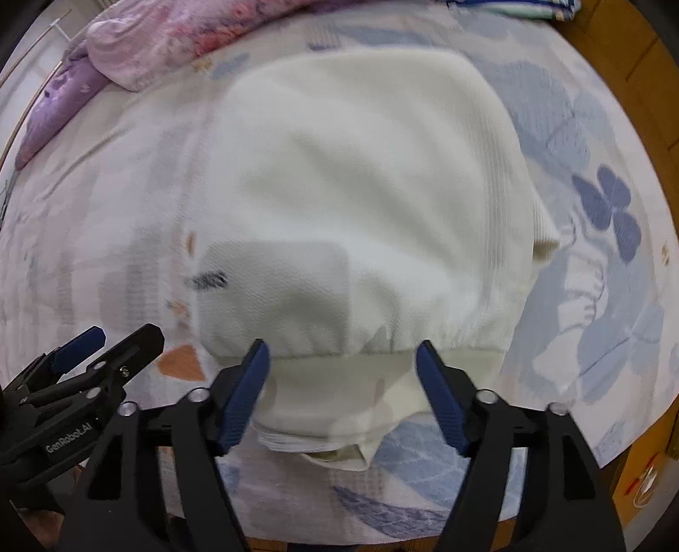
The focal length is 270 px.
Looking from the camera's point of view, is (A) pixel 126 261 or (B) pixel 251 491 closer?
(B) pixel 251 491

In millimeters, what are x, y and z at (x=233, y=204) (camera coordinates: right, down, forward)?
(-58, -39, 133)

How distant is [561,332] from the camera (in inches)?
8.39

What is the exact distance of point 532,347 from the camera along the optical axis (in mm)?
216

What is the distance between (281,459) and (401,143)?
293 mm

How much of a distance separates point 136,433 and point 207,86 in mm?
470

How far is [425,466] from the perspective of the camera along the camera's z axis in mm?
207

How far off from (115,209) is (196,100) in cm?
21.4

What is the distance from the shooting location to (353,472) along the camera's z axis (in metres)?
0.213

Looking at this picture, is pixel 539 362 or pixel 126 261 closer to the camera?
pixel 539 362

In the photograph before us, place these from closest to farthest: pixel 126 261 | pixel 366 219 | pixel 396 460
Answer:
pixel 366 219 → pixel 396 460 → pixel 126 261

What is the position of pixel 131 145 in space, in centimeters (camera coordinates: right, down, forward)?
(-35.7, -22.4, 30.6)

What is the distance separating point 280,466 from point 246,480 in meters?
0.052

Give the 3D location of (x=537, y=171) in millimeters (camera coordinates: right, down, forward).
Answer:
(247, -131, 244)

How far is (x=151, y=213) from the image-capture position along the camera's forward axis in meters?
0.278

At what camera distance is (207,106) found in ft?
0.991

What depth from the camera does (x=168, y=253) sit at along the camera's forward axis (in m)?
0.266

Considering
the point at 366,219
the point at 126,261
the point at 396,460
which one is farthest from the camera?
the point at 126,261

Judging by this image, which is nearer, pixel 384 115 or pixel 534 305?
pixel 384 115

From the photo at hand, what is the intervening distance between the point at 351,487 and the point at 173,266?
311 mm

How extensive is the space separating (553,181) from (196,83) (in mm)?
567

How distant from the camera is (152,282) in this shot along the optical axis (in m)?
0.262

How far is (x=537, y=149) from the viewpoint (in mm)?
249
